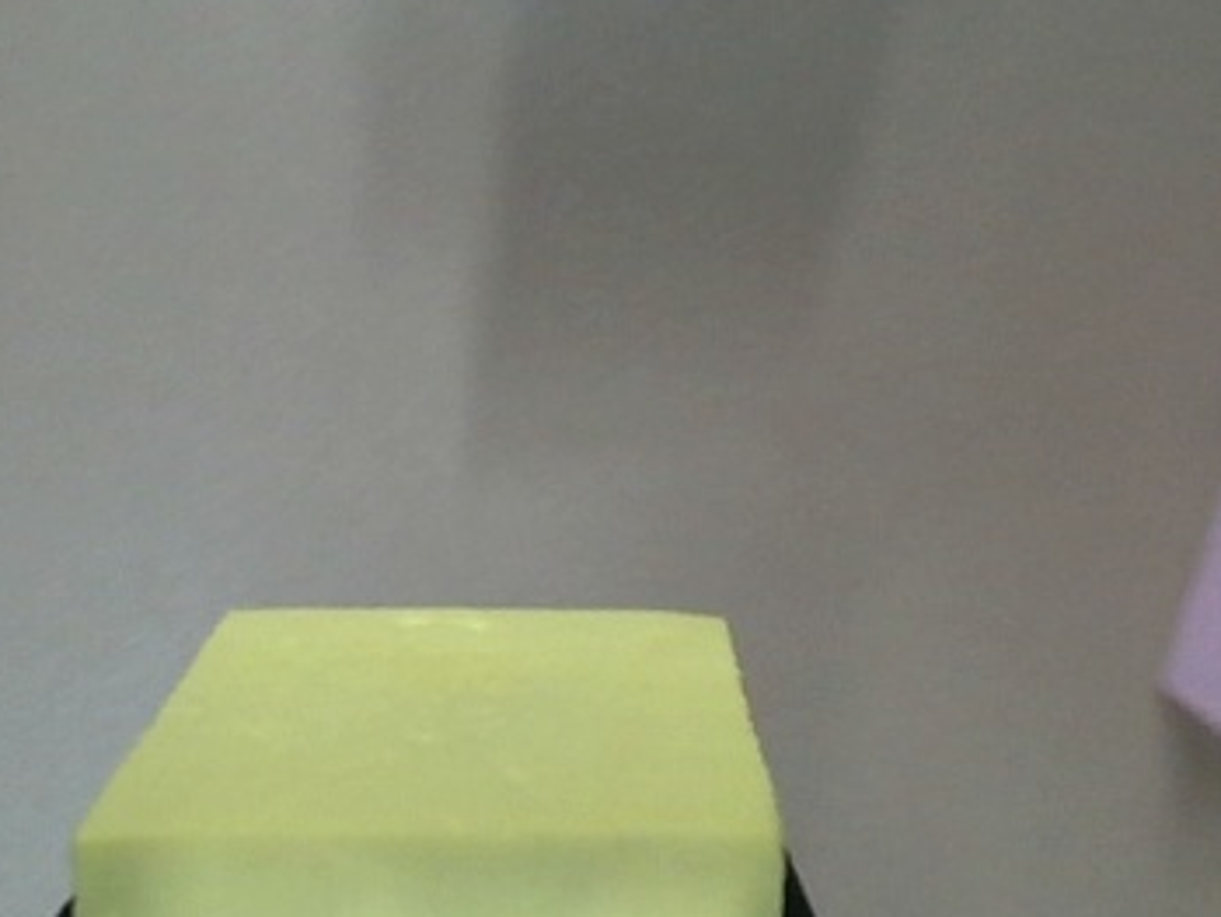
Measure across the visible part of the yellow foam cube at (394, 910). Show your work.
Actual size ≈ 6.0 cm
Edges: (78, 910), (776, 910)
Size in pixels = 776 - 78 = 698 px
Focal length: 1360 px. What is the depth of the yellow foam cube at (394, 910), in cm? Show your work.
Distance = focal length · actual size / size in pixels = 1360 · 6.0 / 698 = 11.7 cm
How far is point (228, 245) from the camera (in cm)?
28.6
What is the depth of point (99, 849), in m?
0.115
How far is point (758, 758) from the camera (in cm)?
12.9
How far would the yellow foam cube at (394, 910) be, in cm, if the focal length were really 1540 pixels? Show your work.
Distance = focal length · actual size / size in pixels = 1540 · 6.0 / 698 = 13.2 cm
